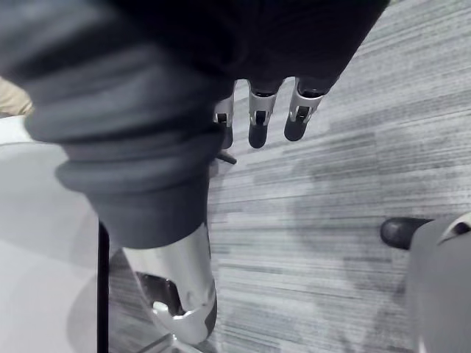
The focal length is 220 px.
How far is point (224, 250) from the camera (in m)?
0.73
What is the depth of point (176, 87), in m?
0.04
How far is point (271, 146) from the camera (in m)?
0.68
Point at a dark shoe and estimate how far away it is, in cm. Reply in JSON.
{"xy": [398, 231], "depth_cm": 46.1}
